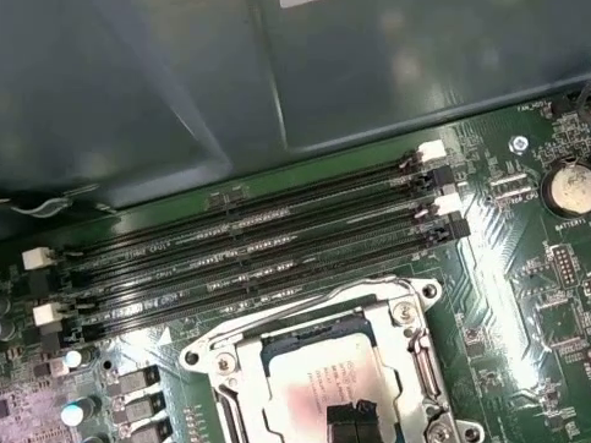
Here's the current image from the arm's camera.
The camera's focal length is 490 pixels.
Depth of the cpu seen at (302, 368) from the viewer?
Roughly 6.9 inches.
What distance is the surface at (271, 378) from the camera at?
Roughly 6.9 inches.
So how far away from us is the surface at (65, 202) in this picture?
Roughly 6.9 inches.
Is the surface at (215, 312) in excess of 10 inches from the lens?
No.
